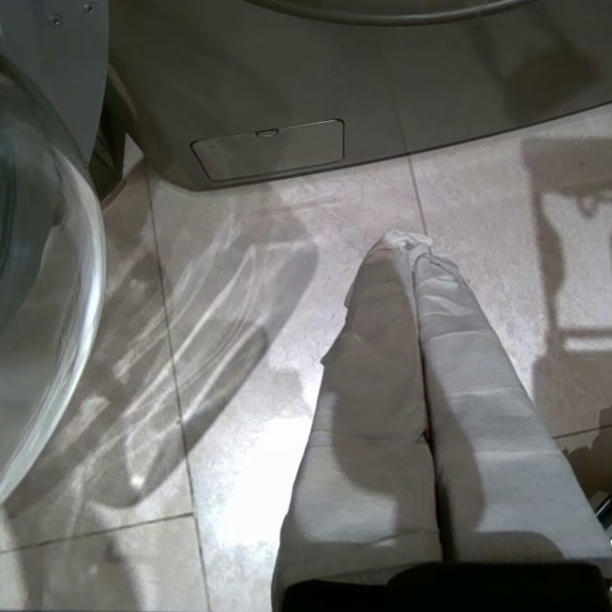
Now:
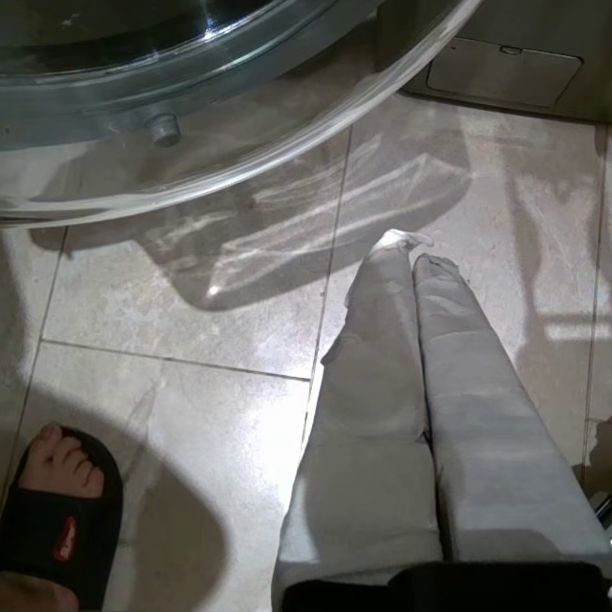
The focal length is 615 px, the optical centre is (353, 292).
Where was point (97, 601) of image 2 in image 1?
out of view
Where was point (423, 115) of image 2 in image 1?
[224, 206]
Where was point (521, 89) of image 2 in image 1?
[304, 156]
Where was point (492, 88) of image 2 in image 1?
[276, 163]
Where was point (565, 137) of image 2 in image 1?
[371, 180]
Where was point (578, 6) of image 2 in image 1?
[305, 81]
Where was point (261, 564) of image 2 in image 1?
out of view
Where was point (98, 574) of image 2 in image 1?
out of view
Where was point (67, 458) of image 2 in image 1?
out of view
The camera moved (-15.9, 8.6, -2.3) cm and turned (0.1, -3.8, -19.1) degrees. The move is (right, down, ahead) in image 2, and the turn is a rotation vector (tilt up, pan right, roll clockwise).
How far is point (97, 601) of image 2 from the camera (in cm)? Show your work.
In image 1: out of view, so can't triangulate
Estimated depth: about 68.1 cm
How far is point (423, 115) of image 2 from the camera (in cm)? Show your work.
In image 1: (224, 206)
Lens distortion: small
With the camera's turn undone = (224, 206) rotated by (-0.1, 3.8, 19.1) degrees = (300, 178)
Disparity in x = 300 - 423 = -123 px
Pixels from centre = 300 - 353 = -53 px
Depth = (focal length * move right - pixels from centre * move ahead) / disparity = (615 * (-15.9) - (-53) * (-2.3)) / (-123) = (-9778.5 - 121.9) / (-123) = -9900.4 / (-123) = 80.5 cm
